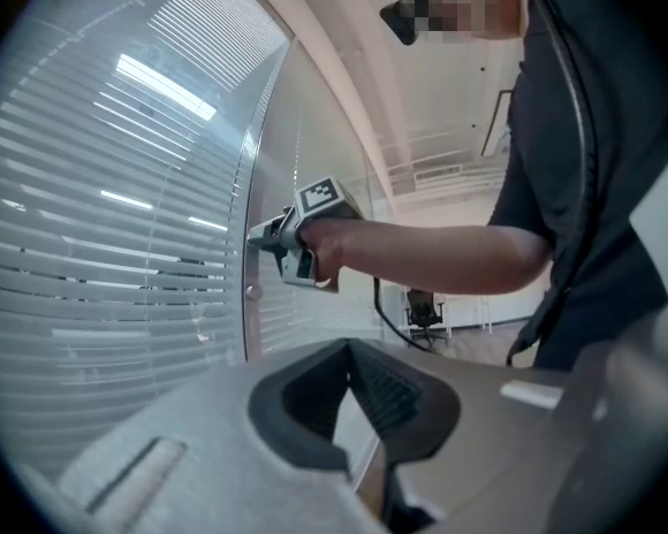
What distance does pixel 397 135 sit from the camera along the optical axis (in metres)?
2.194

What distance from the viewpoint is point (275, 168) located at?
1.344ft

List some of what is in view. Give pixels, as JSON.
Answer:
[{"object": "office chair", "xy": [424, 309]}]

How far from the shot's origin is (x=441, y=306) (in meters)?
2.674

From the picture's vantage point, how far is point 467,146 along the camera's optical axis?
211.3cm

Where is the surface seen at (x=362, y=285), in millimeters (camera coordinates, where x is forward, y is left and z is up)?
(916, -149, -102)

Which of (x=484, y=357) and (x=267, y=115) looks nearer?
(x=267, y=115)

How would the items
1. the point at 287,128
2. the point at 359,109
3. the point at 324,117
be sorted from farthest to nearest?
the point at 359,109
the point at 324,117
the point at 287,128

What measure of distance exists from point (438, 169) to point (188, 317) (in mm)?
3508

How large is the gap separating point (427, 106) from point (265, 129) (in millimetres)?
2613

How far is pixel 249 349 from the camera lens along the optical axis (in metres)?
0.301

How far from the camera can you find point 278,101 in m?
0.408

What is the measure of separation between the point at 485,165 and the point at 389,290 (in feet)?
10.136

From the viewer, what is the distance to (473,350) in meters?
1.798

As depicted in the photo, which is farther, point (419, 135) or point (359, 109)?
point (419, 135)

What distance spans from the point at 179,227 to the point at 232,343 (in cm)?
21.8

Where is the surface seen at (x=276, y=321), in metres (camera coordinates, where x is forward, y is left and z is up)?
(0.377, 0.128, -0.124)

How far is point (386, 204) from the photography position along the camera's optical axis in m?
2.082
